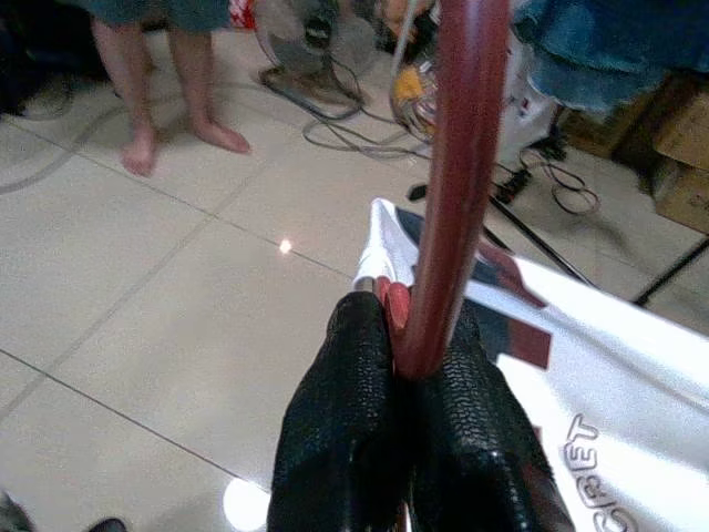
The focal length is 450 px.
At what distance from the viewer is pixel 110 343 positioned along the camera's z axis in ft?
3.14

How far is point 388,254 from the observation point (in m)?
0.15

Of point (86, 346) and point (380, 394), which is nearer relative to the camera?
point (380, 394)

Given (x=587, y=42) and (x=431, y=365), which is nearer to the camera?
(x=431, y=365)

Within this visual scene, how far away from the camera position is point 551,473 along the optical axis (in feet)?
0.19

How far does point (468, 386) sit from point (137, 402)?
978mm

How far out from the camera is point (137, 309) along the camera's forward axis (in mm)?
1012

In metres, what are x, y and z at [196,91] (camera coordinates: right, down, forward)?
(-0.459, -0.493, 1.328)

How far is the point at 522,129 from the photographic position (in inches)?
47.48

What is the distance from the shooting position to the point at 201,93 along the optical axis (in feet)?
4.39

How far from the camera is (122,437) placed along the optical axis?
0.85 m

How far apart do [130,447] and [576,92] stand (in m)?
1.22

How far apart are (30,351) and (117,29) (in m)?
0.79

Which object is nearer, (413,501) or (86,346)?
(413,501)

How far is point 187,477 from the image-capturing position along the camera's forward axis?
0.82 meters

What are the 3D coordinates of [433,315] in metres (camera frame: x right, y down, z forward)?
(0.010, 0.007, 0.057)

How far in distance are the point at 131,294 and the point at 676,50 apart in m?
1.31

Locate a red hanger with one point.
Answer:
(452,187)
